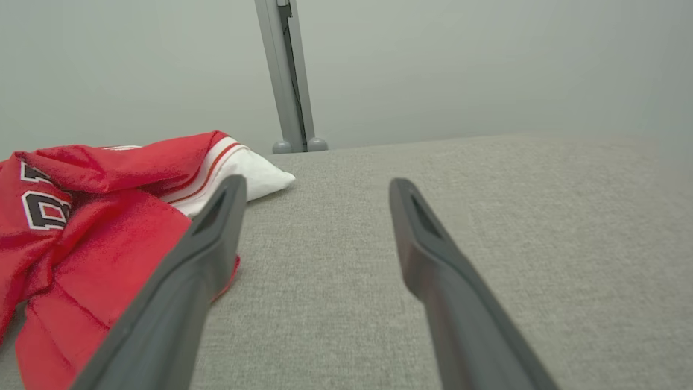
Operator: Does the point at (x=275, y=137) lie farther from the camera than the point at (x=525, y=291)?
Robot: Yes.
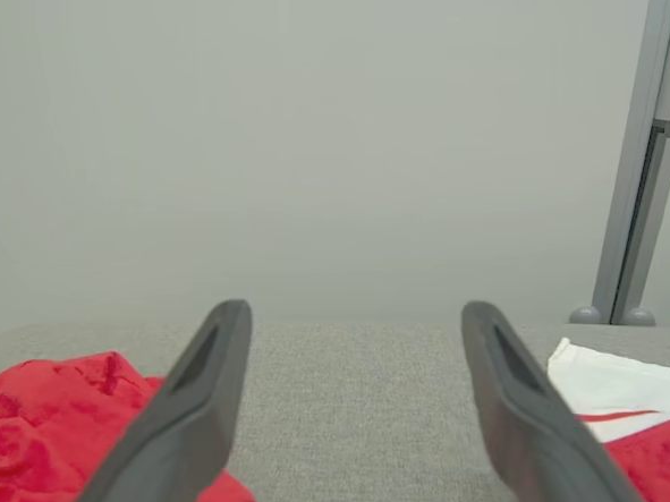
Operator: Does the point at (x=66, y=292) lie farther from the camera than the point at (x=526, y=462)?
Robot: Yes.
